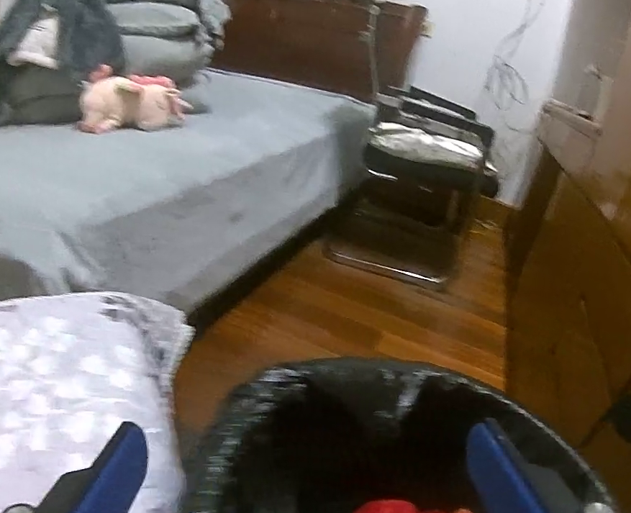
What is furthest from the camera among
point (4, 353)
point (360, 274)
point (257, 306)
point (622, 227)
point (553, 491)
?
point (360, 274)

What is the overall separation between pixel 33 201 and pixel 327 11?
2.034 meters

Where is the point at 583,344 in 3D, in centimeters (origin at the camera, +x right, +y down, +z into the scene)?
(51.7, 15.5, 72.2)

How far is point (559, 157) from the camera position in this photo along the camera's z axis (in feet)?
4.685

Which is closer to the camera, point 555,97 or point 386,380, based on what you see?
point 386,380

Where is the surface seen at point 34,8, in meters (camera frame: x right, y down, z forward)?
(-0.853, -0.797, 1.001)

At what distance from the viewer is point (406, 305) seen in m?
1.458

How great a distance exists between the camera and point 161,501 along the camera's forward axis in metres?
0.235

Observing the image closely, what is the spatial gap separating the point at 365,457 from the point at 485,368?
102.3 cm

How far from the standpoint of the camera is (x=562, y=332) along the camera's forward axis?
0.874 meters

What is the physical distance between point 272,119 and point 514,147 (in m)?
1.384

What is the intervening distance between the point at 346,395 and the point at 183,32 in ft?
4.268

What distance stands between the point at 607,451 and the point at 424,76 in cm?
210.4

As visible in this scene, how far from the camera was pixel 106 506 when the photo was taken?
8.0 centimetres

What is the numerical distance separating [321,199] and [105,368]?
1295 mm

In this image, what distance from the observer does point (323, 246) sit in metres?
1.692

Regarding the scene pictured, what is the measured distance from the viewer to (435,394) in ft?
1.182

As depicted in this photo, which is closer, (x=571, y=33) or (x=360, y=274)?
(x=360, y=274)

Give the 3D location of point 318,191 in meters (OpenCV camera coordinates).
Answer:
(0.010, -0.228, 1.526)

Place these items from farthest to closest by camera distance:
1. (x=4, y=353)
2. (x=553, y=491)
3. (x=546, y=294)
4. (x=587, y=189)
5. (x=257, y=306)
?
(x=257, y=306) → (x=546, y=294) → (x=587, y=189) → (x=4, y=353) → (x=553, y=491)

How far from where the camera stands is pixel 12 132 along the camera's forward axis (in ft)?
3.432

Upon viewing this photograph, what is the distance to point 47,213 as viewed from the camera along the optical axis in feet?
1.993

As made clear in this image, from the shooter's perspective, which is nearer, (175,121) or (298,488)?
(298,488)
